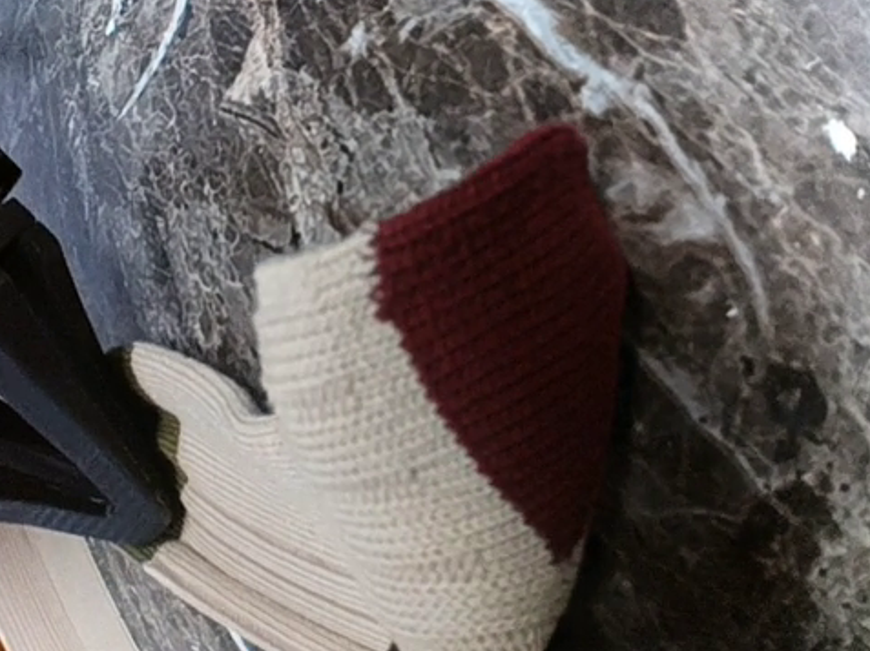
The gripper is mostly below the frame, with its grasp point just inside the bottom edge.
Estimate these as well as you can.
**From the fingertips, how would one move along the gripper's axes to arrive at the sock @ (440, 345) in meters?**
left by 0.006 metres, up by 0.056 metres, back by 0.008 metres

